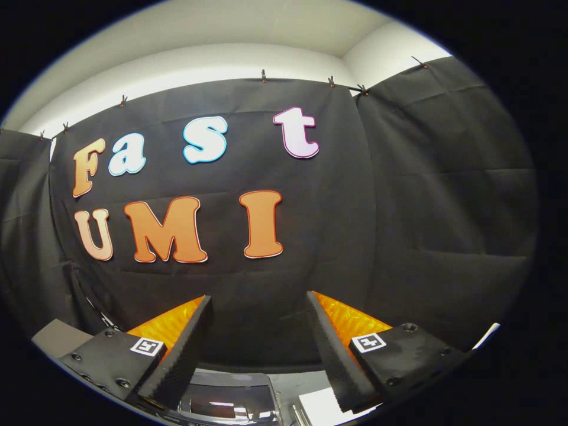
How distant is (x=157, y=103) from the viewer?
65.5 centimetres

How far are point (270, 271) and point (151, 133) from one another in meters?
0.943

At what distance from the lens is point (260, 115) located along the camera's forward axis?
792 mm

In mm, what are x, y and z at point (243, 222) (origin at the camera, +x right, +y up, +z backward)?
(-168, -44, -783)

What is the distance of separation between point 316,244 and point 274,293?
0.332m

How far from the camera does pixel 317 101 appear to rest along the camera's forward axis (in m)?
0.868

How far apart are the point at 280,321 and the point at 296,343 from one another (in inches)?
10.22

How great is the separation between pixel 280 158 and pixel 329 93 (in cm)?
62.7

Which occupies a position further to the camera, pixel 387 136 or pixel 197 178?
pixel 387 136

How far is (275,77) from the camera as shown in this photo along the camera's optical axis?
817mm

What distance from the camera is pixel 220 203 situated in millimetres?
757

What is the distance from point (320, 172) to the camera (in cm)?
85.9

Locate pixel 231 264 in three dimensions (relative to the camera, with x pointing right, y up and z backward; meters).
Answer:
(-0.224, -0.256, -0.780)

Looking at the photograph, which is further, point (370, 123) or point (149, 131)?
point (370, 123)

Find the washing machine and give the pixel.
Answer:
(231, 405)

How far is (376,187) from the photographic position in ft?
3.001

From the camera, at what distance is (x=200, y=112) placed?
72.0 cm

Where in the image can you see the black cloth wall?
(438, 207)
